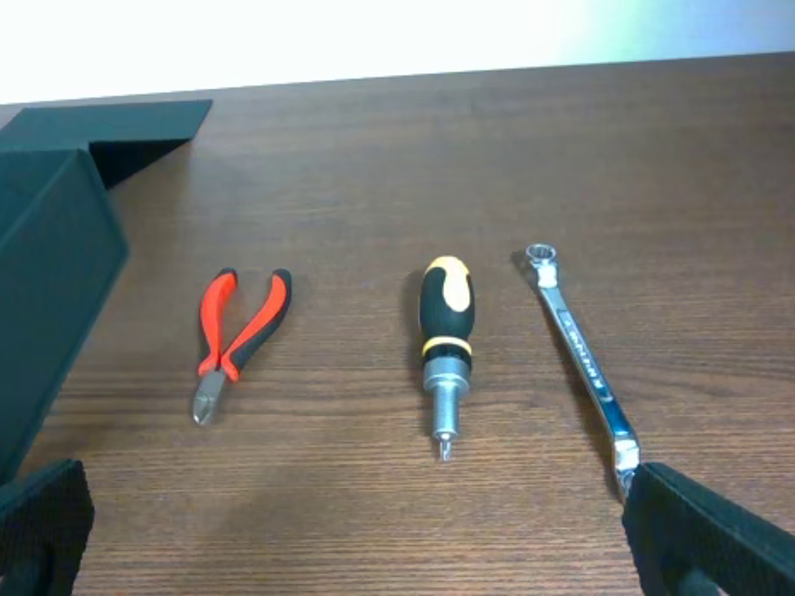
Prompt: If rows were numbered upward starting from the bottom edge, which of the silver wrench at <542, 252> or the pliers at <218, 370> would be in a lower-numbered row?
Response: the pliers

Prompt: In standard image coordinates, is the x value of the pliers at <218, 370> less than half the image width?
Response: yes

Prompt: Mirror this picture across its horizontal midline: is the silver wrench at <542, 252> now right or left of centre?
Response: right

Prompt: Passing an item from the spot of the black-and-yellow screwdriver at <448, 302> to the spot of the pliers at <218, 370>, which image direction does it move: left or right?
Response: left

